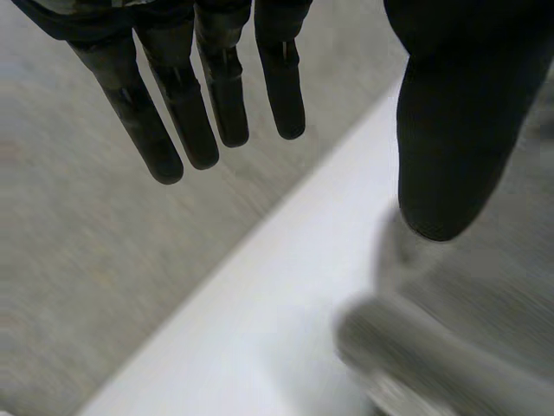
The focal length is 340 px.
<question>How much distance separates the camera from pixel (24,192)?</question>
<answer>0.570 m</answer>
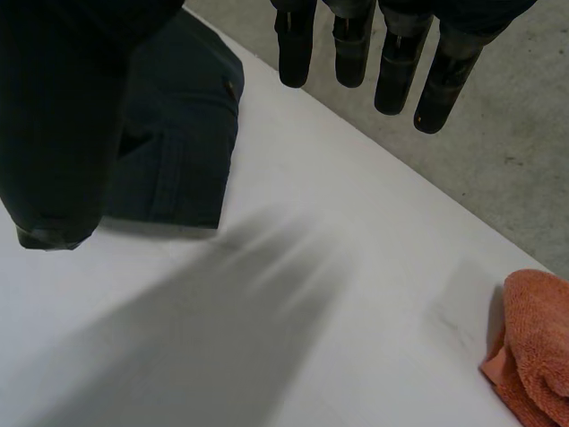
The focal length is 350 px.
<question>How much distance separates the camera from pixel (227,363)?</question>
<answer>0.181 m</answer>
